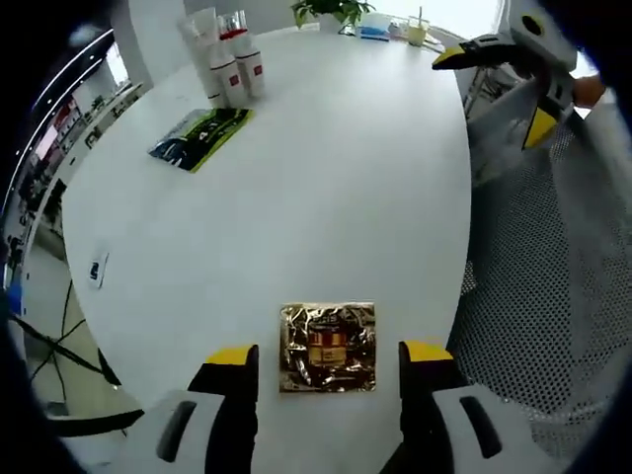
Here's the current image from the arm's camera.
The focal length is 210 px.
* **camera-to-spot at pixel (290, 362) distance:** 11.3 cm
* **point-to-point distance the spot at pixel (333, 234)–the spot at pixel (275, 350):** 8.6 cm
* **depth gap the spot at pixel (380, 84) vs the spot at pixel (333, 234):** 10.9 cm
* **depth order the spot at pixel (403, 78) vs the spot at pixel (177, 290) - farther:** the spot at pixel (403, 78)
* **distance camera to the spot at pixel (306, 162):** 17.4 cm
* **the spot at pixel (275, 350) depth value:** 11.6 cm
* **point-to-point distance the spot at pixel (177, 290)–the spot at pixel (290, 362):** 10.2 cm
